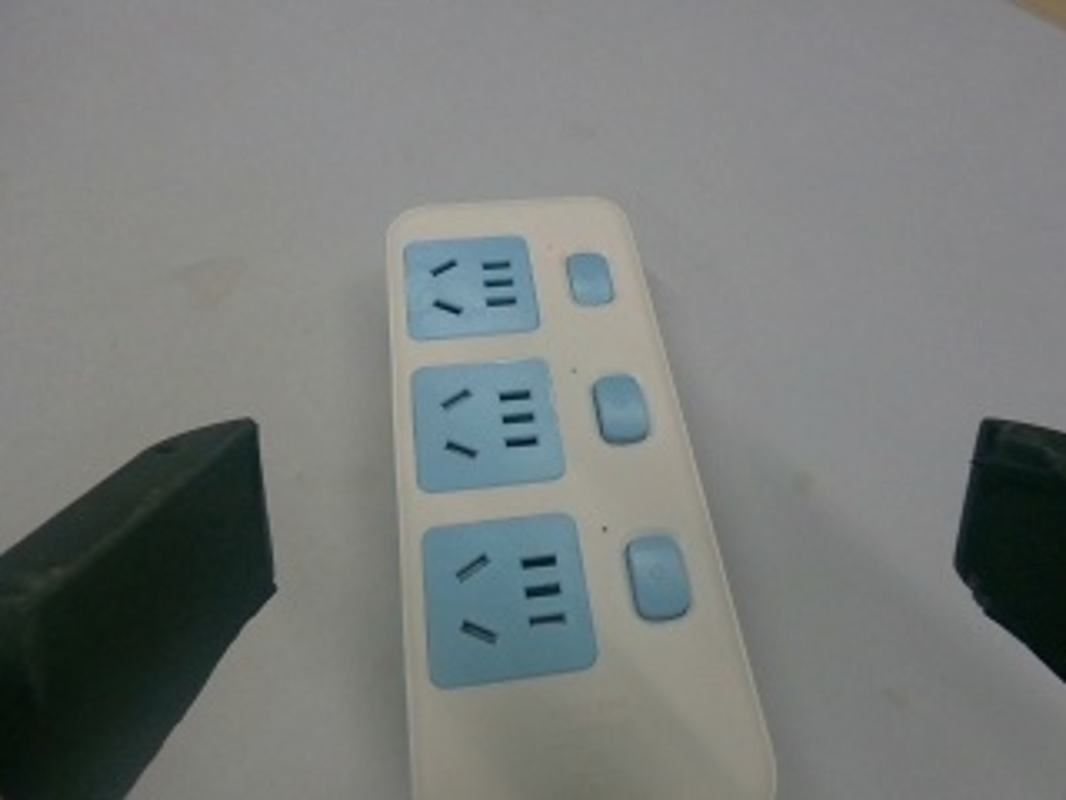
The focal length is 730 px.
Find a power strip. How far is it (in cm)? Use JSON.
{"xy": [581, 691], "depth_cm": 14.4}
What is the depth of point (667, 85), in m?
0.288
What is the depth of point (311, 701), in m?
0.167
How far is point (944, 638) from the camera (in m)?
0.182
